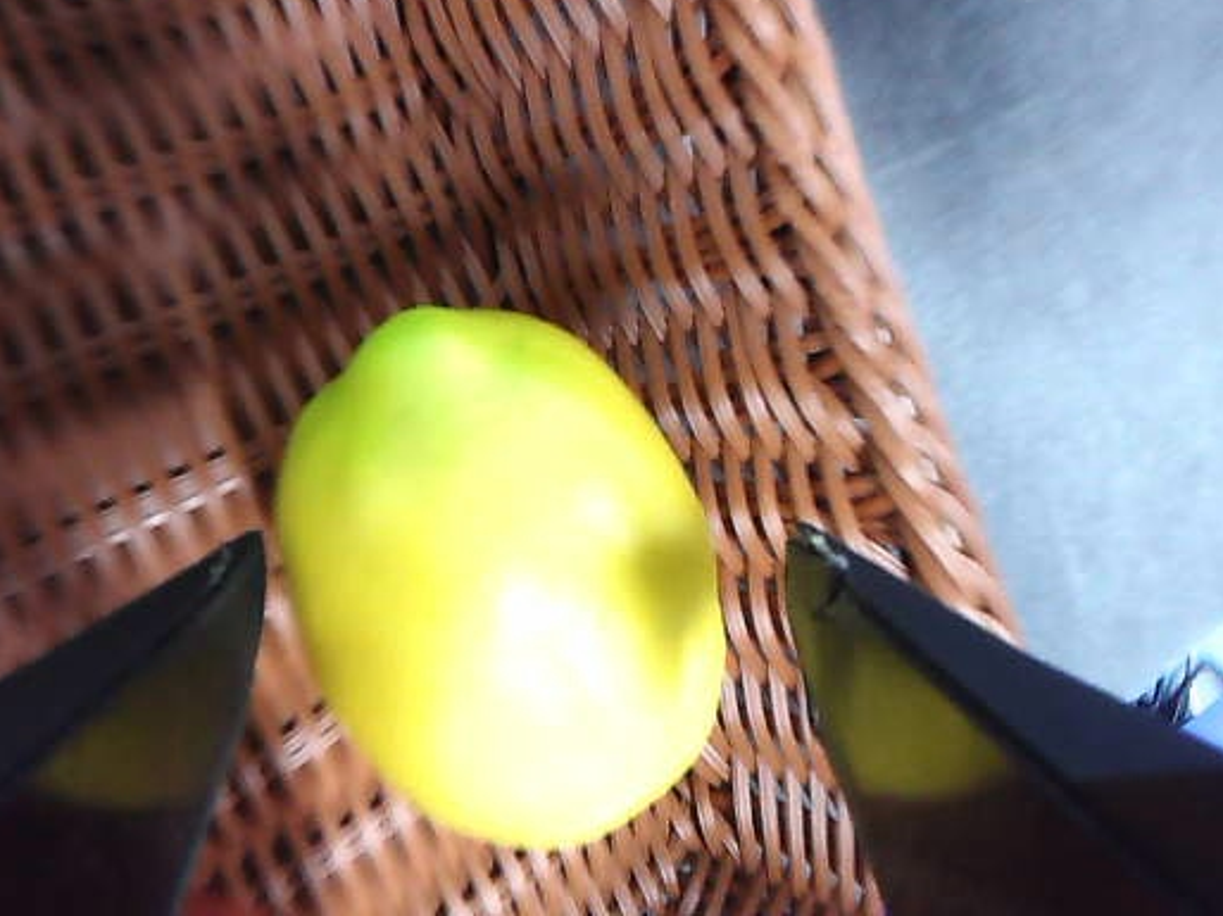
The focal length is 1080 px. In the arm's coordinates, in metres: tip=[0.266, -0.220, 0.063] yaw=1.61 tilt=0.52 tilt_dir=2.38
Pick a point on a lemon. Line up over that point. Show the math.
Lemon: at (498, 574)
Where the gripper would land: (528, 564)
Offset right in the image ≈ -0.007 m
Offset up in the image ≈ 0.001 m
Image right, in the arm's axes = (cos(yaw), sin(yaw)) = (cos(1.61), sin(1.61)) = (-0.039, 0.999)
Image up, in the arm's axes = (-sin(yaw), cos(yaw)) = (-0.999, -0.039)
Move = offset right × image right + offset up × image up = -0.007 × (-0.039, 0.999) + 0.001 × (-0.999, -0.039) = (-0.001, -0.007) m
Goal = tip + move = (0.266, -0.220) + (-0.001, -0.007) = (0.265, -0.227) m
Length of the move = √((-0.001)² + (-0.007)²) = 0.007 m
Lined up before moving (within 0.02 m)? 0.007 < 0.02, so yes
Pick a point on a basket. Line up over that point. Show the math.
Basket: at (227, 132)
Where the gripper would land: (528, 564)
Offset right in the image ≈ -0.031 m
Offset up in the image ≈ 0.060 m
Image right, in the arm's axes = (cos(yaw), sin(yaw)) = (cos(1.61), sin(1.61)) = (-0.039, 0.999)
Image up, in the arm's axes = (-sin(yaw), cos(yaw)) = (-0.999, -0.039)
Move = offset right × image right + offset up × image up = -0.031 × (-0.039, 0.999) + 0.060 × (-0.999, -0.039) = (-0.059, -0.033) m
Goal = tip + move = (0.266, -0.220) + (-0.059, -0.033) = (0.207, -0.253) m
Length of the move = √((-0.059)² + (-0.033)²) = 0.068 m
Lined up before moving (within 0.02 m)? 0.068 ≥ 0.02, so no
